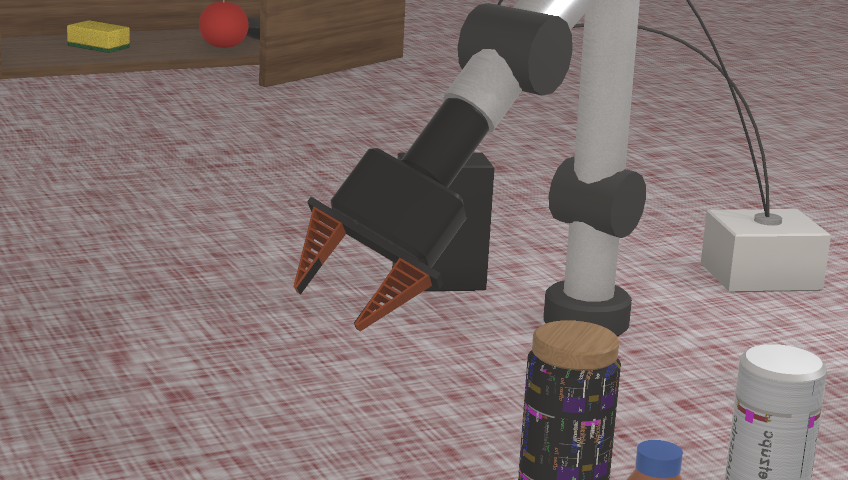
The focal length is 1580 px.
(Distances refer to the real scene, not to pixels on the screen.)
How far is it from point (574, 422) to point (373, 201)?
0.790 ft

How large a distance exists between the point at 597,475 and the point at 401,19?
5.281 feet

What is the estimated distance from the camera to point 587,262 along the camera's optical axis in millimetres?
1539

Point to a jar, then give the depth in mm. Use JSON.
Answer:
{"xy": [570, 402], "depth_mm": 1153}

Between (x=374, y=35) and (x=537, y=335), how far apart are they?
1.533 m

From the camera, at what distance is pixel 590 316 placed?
1.537 metres

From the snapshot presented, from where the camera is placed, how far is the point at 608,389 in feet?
3.805

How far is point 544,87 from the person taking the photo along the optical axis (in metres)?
1.297

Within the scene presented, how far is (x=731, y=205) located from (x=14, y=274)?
89.4 centimetres

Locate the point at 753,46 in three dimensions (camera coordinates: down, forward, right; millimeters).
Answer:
(-364, 2965, 620)

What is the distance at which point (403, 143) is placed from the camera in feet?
7.206

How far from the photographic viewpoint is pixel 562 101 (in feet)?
8.125

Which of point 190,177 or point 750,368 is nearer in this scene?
point 750,368

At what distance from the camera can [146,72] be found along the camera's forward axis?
2520 millimetres

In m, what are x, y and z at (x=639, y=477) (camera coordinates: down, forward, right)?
(0.156, 1.036, 0.142)

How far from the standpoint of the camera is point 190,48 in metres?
2.630

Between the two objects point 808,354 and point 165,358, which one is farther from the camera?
point 165,358
